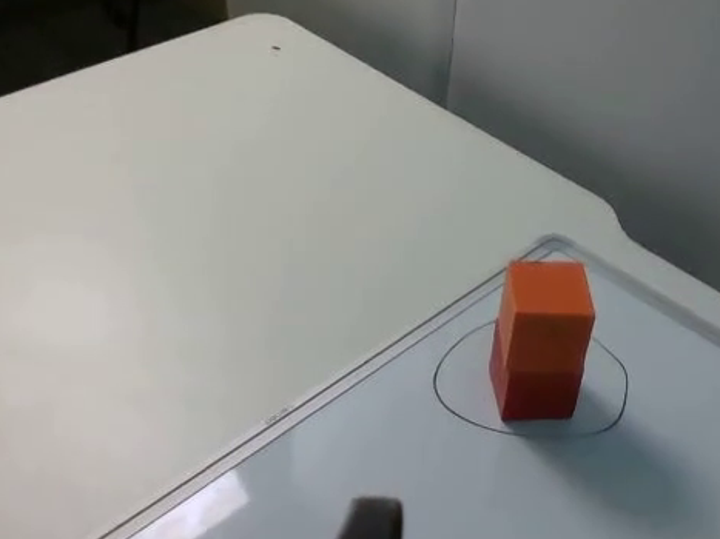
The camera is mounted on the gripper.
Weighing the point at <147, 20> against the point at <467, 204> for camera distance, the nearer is the point at <467, 204>.
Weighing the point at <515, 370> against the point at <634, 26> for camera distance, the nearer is the point at <515, 370>.
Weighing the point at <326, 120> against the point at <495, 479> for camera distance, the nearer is the point at <495, 479>.
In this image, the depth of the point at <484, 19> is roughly thirty-six inches.
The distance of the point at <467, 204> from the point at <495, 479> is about twelve inches.
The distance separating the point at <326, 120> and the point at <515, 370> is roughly seventeen inches.
